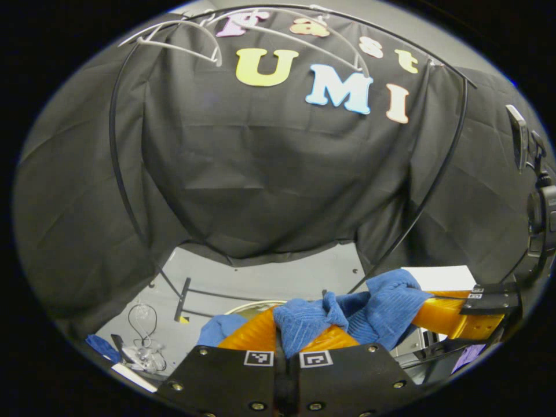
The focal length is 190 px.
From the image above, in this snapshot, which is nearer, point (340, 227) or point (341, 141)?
point (341, 141)

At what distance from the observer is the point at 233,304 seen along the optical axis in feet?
3.03

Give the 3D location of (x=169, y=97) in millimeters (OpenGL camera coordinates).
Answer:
(-577, 662, -670)

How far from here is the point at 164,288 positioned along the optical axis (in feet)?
3.10

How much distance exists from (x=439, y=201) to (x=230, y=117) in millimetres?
1301

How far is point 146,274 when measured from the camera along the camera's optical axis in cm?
93.2

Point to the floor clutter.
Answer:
[145,350]

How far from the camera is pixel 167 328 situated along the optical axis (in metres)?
0.72

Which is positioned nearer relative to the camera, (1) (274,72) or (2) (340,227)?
(1) (274,72)

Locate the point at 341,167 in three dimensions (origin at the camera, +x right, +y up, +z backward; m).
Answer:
(0.338, 0.248, -0.918)

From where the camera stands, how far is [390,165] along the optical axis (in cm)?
97.7

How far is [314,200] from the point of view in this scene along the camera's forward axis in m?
1.01

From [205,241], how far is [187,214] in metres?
0.26

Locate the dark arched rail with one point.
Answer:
(113, 150)

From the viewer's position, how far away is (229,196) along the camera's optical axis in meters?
0.97

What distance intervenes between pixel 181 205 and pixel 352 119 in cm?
110.1

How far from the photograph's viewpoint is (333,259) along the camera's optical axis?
46.99 inches

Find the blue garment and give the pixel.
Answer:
(356, 315)

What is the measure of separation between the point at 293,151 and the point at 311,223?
51.1 cm
